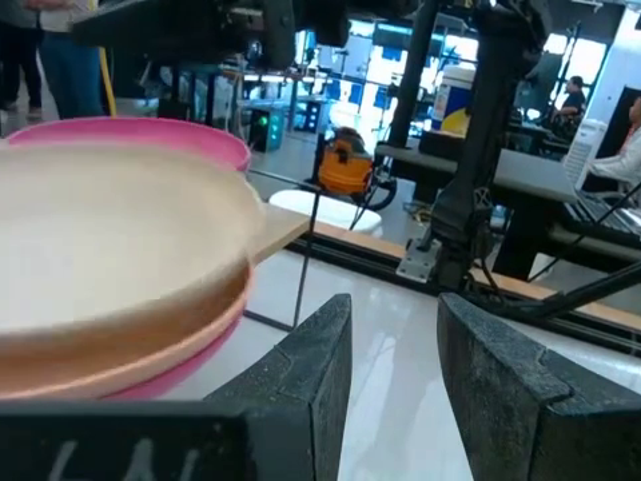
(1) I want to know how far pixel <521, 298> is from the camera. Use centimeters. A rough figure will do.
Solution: 68 cm
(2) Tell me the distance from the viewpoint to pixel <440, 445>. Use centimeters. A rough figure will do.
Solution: 39 cm
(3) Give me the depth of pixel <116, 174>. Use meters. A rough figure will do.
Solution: 0.32 m
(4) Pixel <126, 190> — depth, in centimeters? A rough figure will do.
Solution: 31 cm
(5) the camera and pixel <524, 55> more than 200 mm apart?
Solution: yes
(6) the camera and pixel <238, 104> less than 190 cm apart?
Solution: no
